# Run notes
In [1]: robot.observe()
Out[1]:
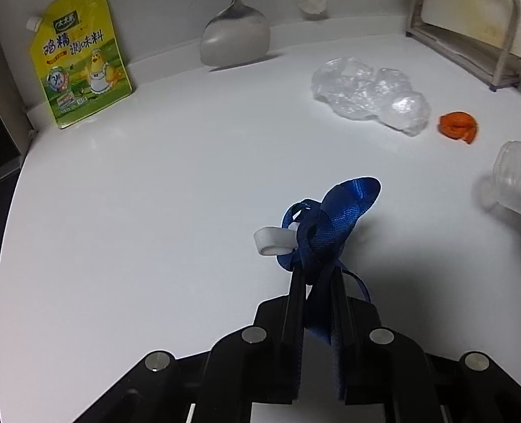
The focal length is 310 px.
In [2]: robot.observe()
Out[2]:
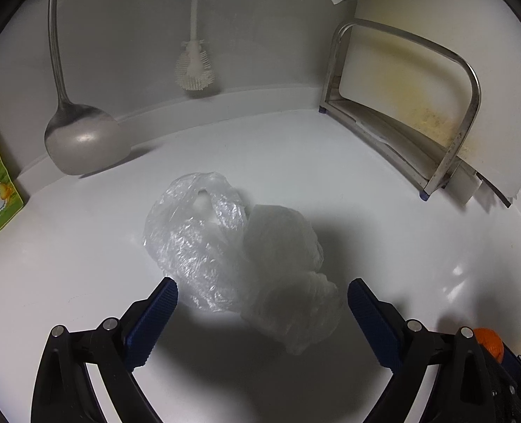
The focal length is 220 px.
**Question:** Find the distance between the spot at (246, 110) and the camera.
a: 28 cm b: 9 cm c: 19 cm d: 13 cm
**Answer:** a

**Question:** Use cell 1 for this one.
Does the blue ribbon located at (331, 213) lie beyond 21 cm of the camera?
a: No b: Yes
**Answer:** a

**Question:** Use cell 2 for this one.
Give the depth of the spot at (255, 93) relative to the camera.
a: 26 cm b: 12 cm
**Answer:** a

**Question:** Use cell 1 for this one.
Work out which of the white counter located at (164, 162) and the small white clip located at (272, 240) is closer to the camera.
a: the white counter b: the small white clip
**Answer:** b

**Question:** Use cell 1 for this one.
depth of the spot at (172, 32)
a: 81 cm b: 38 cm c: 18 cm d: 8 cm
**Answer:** b

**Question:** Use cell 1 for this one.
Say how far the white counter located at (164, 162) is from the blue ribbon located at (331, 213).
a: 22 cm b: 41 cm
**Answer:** a

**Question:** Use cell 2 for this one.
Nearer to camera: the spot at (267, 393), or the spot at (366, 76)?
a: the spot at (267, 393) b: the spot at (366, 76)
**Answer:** a

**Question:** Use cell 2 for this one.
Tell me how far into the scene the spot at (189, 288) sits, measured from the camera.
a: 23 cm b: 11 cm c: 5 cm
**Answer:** b

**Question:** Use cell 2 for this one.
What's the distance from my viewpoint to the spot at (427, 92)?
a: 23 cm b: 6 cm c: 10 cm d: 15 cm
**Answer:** d

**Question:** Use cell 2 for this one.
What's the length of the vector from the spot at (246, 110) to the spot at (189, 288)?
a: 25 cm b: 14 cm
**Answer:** a

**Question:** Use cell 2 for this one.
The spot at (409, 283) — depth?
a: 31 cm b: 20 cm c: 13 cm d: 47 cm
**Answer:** c

